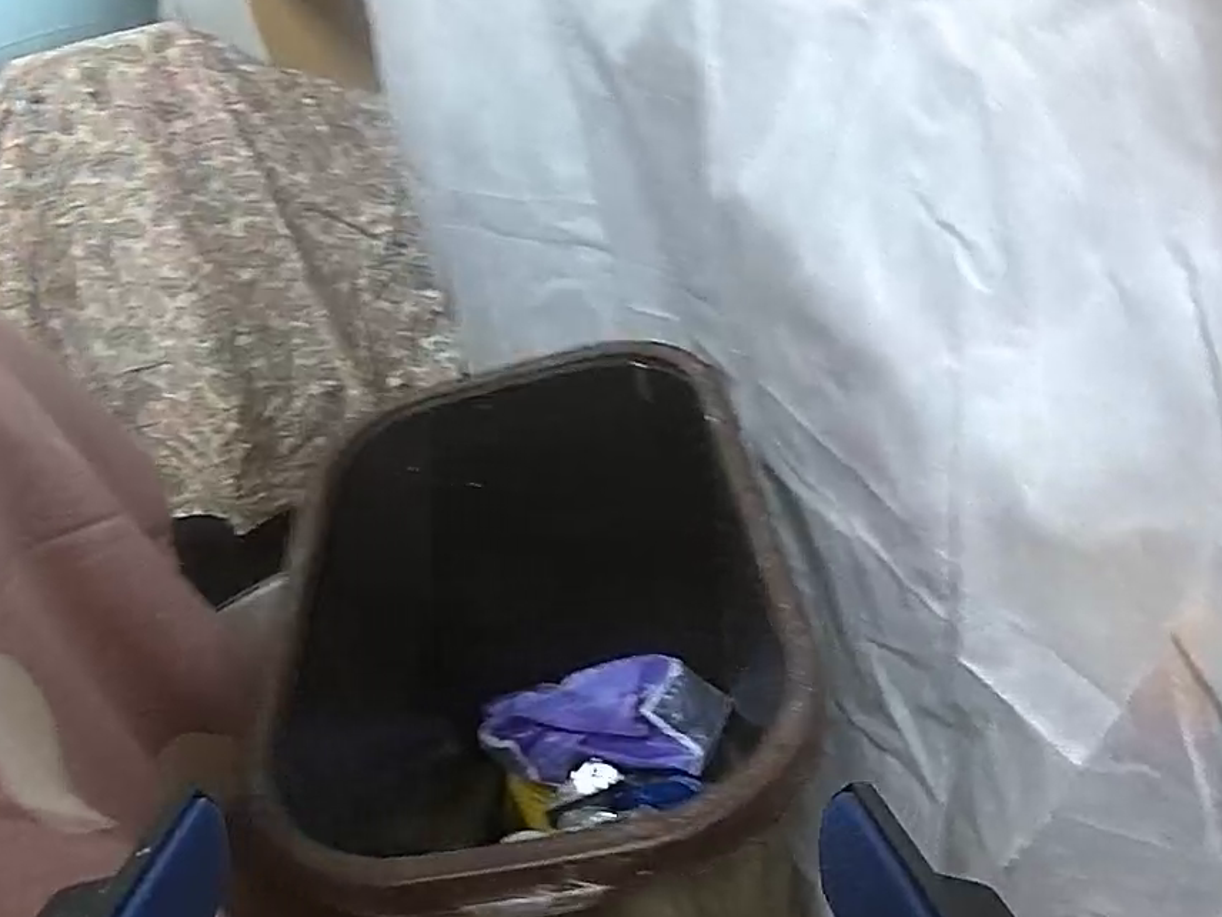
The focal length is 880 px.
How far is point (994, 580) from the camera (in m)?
0.237
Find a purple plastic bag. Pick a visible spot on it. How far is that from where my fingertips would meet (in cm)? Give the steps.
Where the fingertips would meet: pixel (532, 804), depth: about 12.9 cm
Purple plastic bag: pixel (635, 710), depth: about 49.3 cm
Ahead = object depth - fingertip depth = 49.3 - 12.9 = 36.4 cm
Right of the fingertips: about 6.2 cm
Down from the fingertips: about 4.8 cm
Total distance = sqrt(ahead^2 + right^2 + down^2) = sqrt(36.4^2 + 6.2^2 + 4.8^2) = 37.2 cm
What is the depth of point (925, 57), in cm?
20.2
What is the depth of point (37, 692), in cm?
24.3
